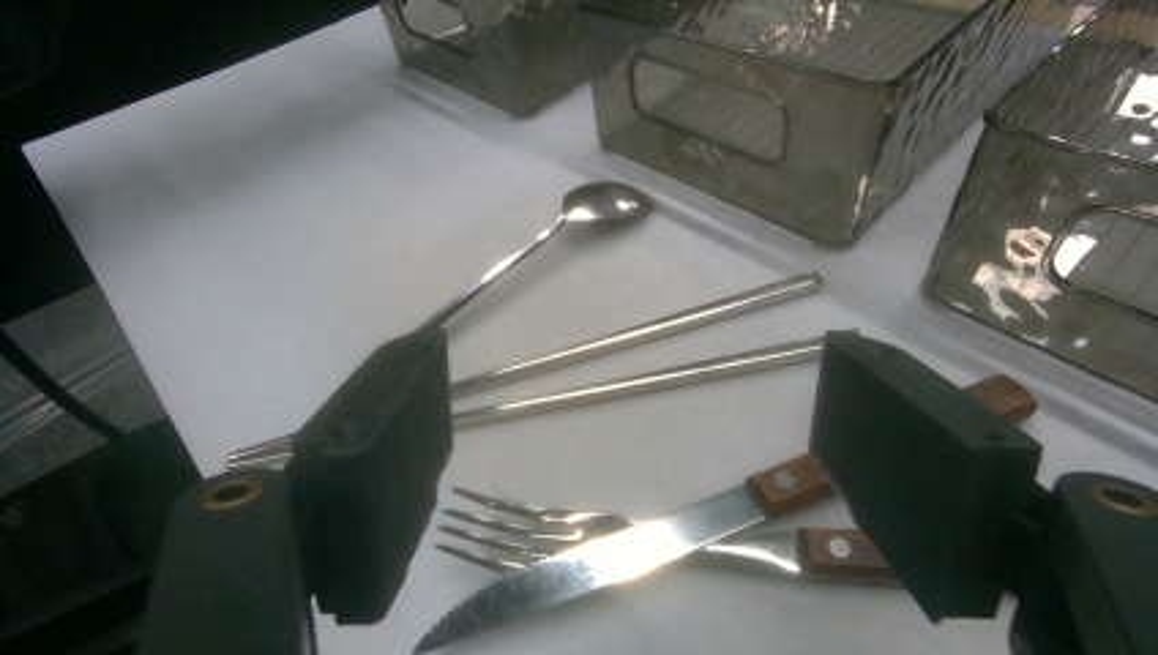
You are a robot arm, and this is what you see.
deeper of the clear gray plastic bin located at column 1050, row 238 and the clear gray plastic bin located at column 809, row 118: The clear gray plastic bin located at column 809, row 118.
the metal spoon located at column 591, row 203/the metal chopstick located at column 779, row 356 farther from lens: The metal spoon.
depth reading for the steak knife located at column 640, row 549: 6.9 in.
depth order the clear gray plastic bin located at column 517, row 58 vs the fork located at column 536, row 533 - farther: The clear gray plastic bin.
